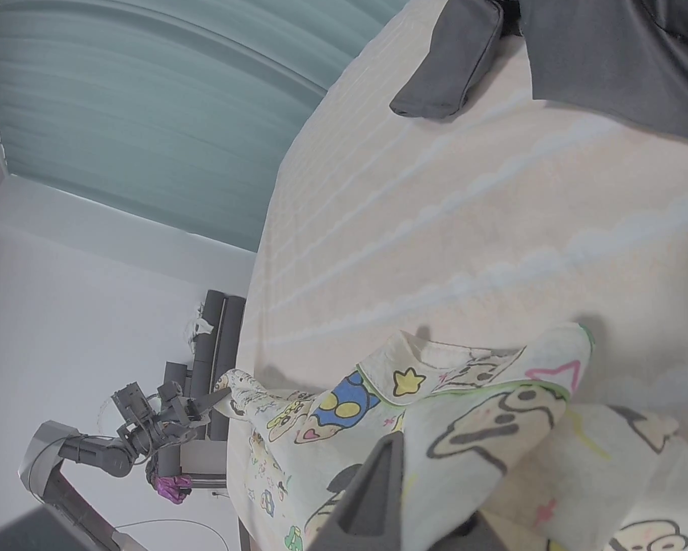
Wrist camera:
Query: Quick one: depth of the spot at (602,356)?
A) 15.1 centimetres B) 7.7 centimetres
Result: B) 7.7 centimetres
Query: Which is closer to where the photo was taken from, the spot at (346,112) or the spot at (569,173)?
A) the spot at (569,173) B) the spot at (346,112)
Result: A) the spot at (569,173)
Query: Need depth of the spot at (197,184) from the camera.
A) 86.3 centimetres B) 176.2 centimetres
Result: B) 176.2 centimetres
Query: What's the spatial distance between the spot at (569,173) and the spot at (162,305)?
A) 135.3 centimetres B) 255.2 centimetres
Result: B) 255.2 centimetres
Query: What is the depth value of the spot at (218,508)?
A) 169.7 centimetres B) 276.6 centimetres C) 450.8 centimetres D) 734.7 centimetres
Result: A) 169.7 centimetres
